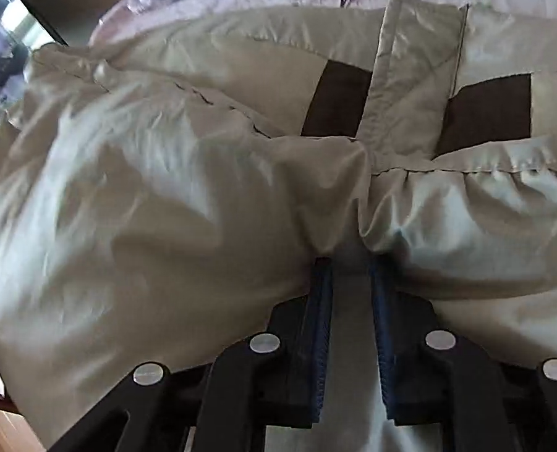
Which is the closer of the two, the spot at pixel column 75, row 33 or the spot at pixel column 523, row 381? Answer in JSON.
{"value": "spot at pixel column 523, row 381"}
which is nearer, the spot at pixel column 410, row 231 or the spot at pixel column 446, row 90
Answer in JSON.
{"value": "spot at pixel column 410, row 231"}
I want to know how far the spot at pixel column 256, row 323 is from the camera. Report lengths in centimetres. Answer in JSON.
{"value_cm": 12.2}
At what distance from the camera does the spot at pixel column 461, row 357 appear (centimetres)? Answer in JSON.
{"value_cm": 6.7}
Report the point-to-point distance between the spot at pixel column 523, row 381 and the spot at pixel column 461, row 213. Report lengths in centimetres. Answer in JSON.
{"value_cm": 5.1}
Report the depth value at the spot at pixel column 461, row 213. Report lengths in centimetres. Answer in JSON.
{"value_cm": 9.7}
